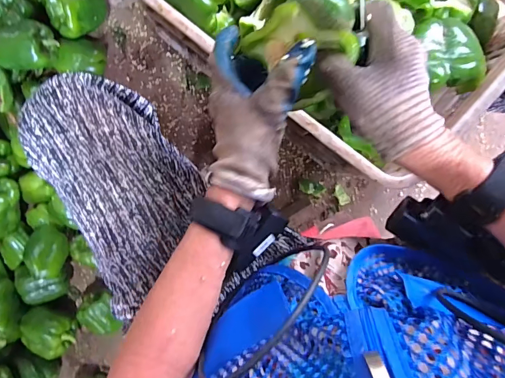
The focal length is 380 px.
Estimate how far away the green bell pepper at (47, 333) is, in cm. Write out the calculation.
Edges: (19, 332), (75, 332)
Actual span ≈ 11.4 cm
Span in pixels = 75 - 19 = 56 px
Distance = focal length * actual span / span in pixels = 380 * 11.4 / 56 = 77.4 cm
